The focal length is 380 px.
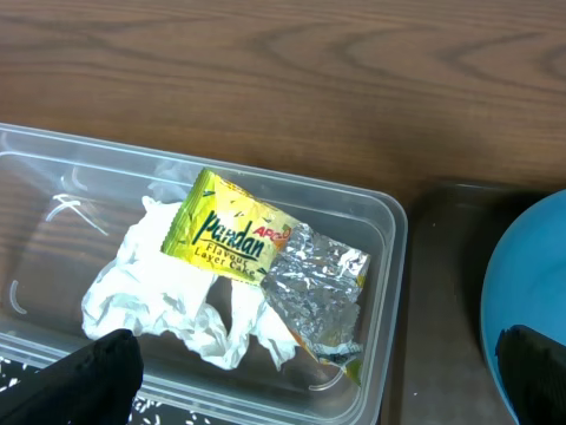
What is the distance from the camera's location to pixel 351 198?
0.223 metres

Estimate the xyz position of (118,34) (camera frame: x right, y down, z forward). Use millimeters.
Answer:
(-183, -199, 444)

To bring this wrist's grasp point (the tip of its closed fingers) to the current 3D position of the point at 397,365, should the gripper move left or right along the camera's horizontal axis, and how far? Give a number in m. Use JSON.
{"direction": "right", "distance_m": 0.074}

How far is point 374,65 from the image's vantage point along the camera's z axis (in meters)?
0.378

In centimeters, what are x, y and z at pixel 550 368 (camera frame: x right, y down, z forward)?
(5.3, 3.1, 7.2)

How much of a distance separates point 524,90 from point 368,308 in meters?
0.263

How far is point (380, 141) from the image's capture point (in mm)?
343

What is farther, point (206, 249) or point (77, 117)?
point (77, 117)

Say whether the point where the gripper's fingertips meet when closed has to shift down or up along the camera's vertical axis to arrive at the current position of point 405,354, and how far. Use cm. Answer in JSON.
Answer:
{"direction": "down", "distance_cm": 6.8}

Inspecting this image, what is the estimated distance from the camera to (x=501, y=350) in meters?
0.093

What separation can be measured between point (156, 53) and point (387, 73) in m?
0.247

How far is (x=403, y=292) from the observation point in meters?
0.284

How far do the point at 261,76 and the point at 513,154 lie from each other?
0.824 feet

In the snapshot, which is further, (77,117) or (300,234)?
(77,117)

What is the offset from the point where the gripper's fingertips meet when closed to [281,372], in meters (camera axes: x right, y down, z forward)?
(-0.008, 0.084, 0.187)

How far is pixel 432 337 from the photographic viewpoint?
0.885 feet

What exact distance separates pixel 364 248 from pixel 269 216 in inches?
2.65

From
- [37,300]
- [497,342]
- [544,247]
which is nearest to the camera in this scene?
[497,342]

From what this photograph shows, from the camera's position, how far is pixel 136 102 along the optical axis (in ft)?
1.313

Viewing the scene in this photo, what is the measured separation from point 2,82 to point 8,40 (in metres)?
0.063

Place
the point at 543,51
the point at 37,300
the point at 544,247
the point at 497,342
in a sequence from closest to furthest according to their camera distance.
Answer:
the point at 497,342, the point at 544,247, the point at 37,300, the point at 543,51

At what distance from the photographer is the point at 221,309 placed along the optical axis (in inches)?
11.70

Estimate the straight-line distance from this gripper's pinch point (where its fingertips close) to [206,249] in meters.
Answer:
0.156

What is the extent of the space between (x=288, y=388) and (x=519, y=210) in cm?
23.0

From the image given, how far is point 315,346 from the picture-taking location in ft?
0.677

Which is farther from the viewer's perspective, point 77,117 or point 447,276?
point 77,117

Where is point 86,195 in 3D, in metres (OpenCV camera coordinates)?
(-0.175, -0.015, 0.360)
